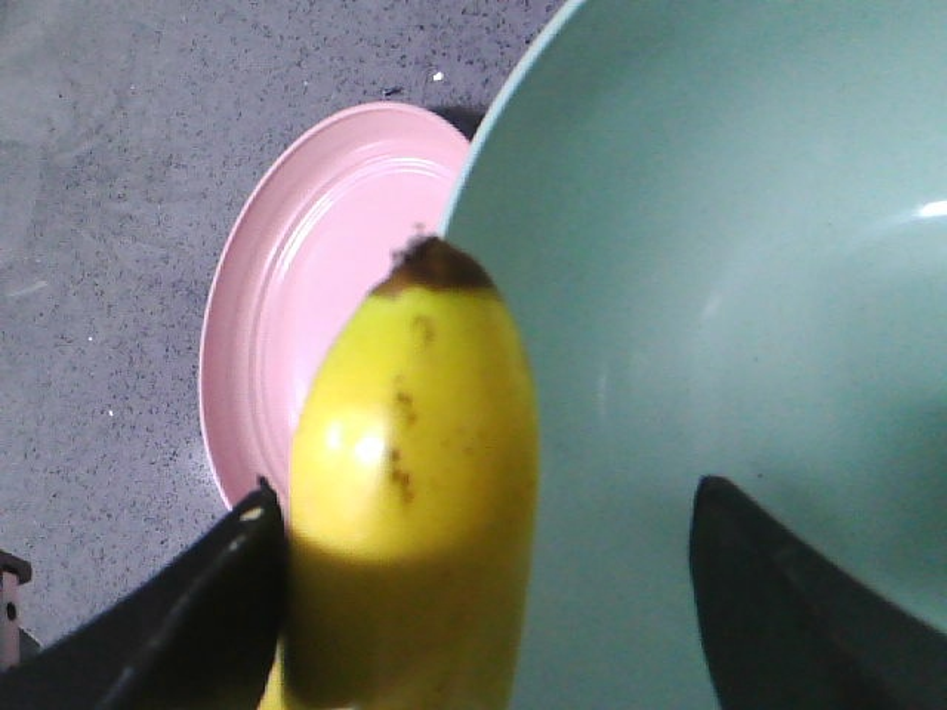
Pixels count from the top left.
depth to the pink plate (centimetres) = 35.8
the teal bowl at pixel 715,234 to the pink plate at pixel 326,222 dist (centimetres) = 20.9
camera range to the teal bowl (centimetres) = 20.8
